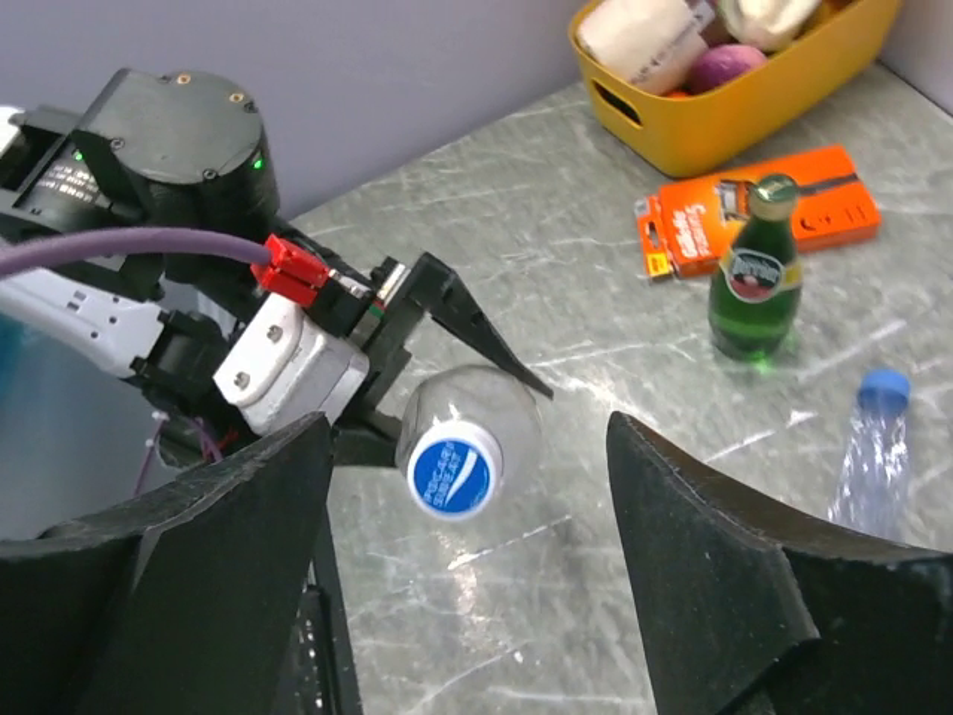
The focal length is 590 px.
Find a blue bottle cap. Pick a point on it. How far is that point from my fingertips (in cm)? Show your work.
Where the fingertips would meet: at (466, 427), depth ≈ 14.9 cm
Blue bottle cap: at (885, 388), depth ≈ 43.9 cm
Ahead = object depth − fingertip depth = 43.9 − 14.9 = 29.0 cm
Right of the fingertips ≈ 30.6 cm
Down from the fingertips ≈ 0.7 cm
Total distance = √(ahead² + right² + down²) = √(29.0² + 30.6² + 0.7²) = 42.2 cm
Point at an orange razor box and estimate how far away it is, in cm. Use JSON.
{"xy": [687, 224], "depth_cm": 57.0}
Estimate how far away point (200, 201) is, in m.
0.222
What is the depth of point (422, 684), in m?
0.460
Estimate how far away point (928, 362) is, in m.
0.469
